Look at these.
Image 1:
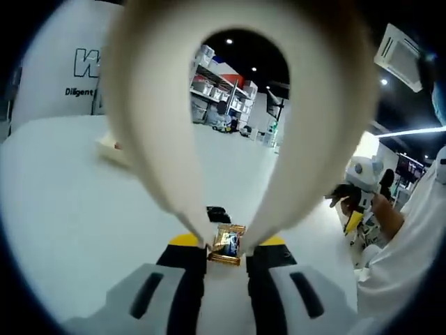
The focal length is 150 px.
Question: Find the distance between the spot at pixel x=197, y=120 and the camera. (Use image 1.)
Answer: Roughly 110.1 inches.

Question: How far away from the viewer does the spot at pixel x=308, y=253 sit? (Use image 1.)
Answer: Approximately 6.3 inches.

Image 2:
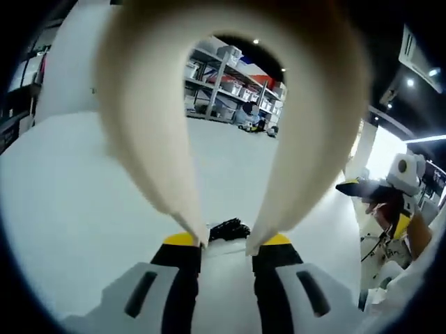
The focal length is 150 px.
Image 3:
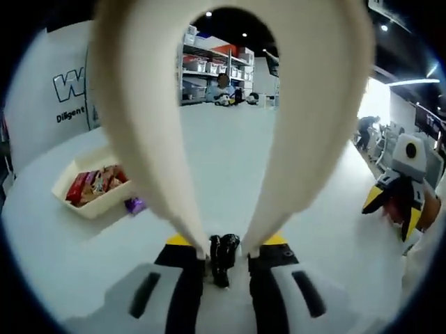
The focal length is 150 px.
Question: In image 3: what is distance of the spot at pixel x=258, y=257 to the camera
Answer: Maybe 2.6 inches.

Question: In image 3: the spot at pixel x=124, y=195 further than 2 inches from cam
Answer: Yep.

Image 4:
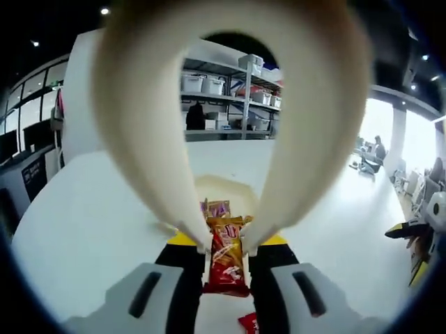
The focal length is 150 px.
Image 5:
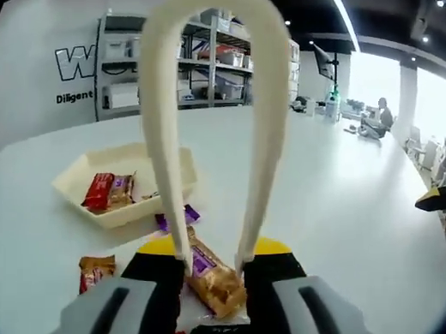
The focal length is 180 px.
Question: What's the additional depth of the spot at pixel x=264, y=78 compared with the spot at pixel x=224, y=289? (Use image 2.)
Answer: 149.3 inches behind.

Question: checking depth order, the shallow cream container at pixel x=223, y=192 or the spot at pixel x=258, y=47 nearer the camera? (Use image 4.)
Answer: The shallow cream container at pixel x=223, y=192 is in front.

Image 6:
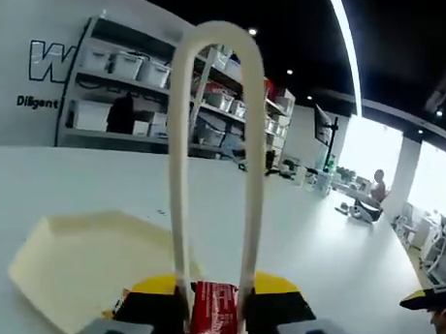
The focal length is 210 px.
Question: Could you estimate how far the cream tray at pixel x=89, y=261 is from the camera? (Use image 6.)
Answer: 7.0 inches or so.

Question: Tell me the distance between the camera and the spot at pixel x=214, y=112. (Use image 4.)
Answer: It's roughly 97.2 inches from the lens.

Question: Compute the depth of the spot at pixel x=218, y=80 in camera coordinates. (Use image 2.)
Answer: Approximately 88.0 inches.

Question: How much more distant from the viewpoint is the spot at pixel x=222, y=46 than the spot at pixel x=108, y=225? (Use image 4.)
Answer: Something like 81.4 inches.

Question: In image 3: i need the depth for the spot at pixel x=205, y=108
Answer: I'd estimate 37.5 inches.

